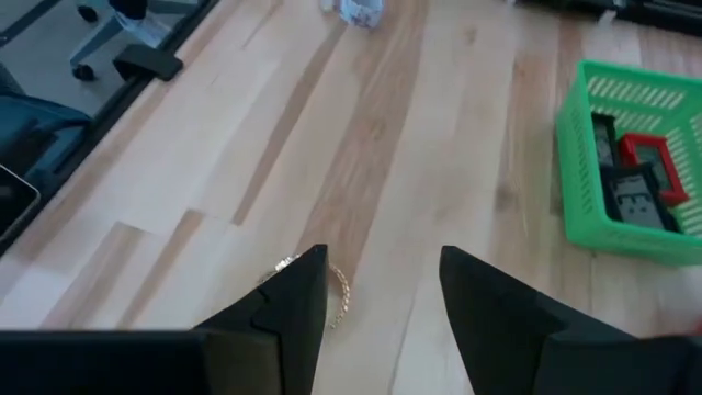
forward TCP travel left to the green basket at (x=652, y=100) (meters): 0.212
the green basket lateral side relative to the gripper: right
